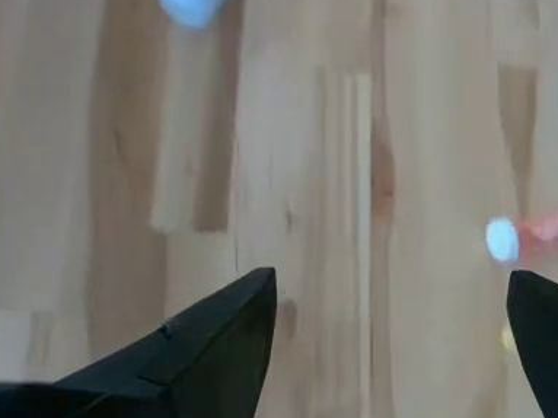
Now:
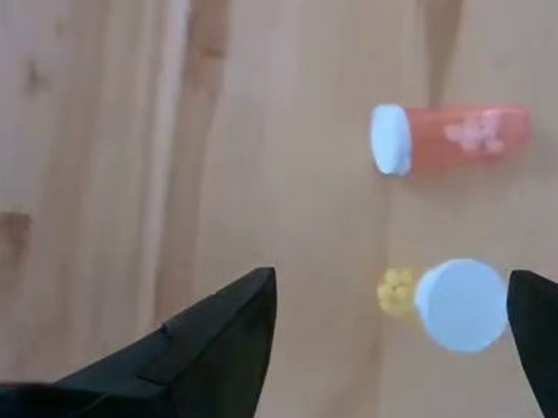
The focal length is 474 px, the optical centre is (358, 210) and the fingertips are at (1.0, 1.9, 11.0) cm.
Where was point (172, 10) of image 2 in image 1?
[361, 168]
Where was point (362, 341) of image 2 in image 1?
[493, 368]
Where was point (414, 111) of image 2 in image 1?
[515, 219]
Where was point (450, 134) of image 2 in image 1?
[537, 233]
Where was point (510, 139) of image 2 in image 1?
out of view
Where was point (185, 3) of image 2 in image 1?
[368, 163]
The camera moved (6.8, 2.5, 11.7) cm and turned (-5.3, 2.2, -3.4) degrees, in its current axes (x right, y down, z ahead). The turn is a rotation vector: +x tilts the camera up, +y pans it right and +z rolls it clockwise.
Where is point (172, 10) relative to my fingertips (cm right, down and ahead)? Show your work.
Match in image 1: (361, 168)
Lens distortion: small
Without the rotation = (361, 168) rotated by (5.3, -2.2, 3.4) degrees = (347, 123)
Disparity in x = 347 - 172 = 175 px
Pixels from centre = 347 - 358 = -11 px
Depth = (focal length * move right - pixels from centre * move ahead) / disparity = (474 * 6.8 - (-11) * 11.7) / 175 = (3223.2 - (-128.7)) / 175 = 3351.9 / 175 = 19.2 cm
Right of the camera = (x - centre x) * depth / focal length = (172 - 358) * 19.2 / 474 = -7.5 cm
Down from the camera = (y - centre y) * depth / focal length = (10 - 210) * 19.2 / 474 = -8.1 cm
From the fingertips = (right, down, depth) - fingertips = (-7.5, -8.1, 19.2) - (1.0, 1.9, 11.0) = (-8.5, -10.0, 8.2) cm
If I closed now, would that point be between the fingertips? no
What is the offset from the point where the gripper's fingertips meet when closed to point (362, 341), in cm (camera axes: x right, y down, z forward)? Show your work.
Match in image 1: (493, 368)
Lens distortion: small
Without the rotation = (493, 368) rotated by (5.3, -2.2, 3.4) degrees = (462, 326)
Disparity in x = 462 - 362 = 100 px
Pixels from centre = 462 - 358 = 104 px
Depth = (focal length * move right - pixels from centre * move ahead) / disparity = (474 * 6.8 - 104 * 11.7) / 100 = (3223.2 - 1216.8) / 100 = 2006.4 / 100 = 20.1 cm
Right of the camera = (x - centre x) * depth / focal length = (362 - 358) * 20.1 / 474 = 0.2 cm
Down from the camera = (y - centre y) * depth / focal length = (341 - 210) * 20.1 / 474 = 5.6 cm
From the fingertips = (right, down, depth) - fingertips = (0.2, 5.6, 20.1) - (1.0, 1.9, 11.0) = (-0.8, 3.7, 9.1) cm
If I closed now, would that point be between the fingertips? no
